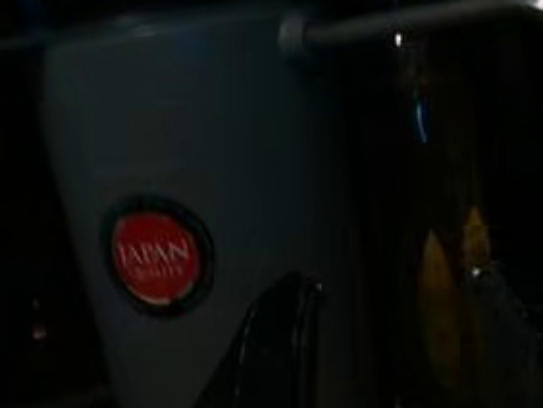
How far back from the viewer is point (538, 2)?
22.7cm

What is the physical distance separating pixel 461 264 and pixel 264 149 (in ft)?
0.45

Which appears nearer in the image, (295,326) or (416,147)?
(295,326)

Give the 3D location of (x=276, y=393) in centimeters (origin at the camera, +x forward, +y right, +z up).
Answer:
(8.0, 0.1, -1.9)

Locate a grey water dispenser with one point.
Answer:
[185, 216]

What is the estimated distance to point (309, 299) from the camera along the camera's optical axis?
9.9 cm

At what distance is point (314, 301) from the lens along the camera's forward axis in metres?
0.10

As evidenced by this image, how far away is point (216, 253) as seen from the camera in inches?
11.74

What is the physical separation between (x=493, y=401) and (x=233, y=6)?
0.23 m

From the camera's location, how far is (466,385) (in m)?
0.39

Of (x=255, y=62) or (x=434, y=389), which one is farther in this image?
(x=434, y=389)

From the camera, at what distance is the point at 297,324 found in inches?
3.59

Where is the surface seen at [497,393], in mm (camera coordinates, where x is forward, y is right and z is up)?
(92, 27, -23)

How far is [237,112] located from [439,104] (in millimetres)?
114

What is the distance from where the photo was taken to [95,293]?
330 mm

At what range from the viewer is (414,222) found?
1.217 feet
